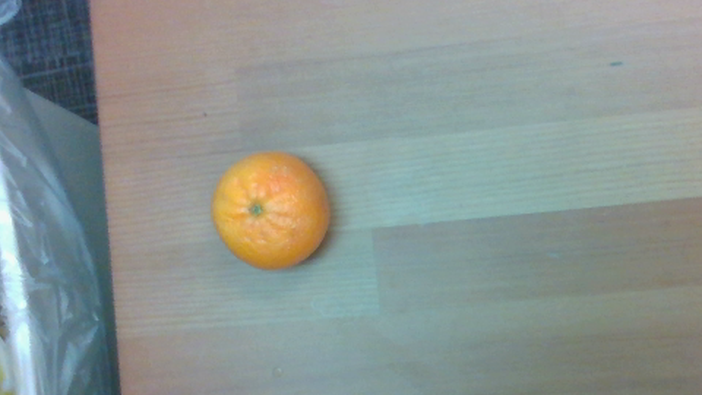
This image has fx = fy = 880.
Question: would the small orange tangerine at (271, 209) be more than 3.5 cm across
Answer: Yes

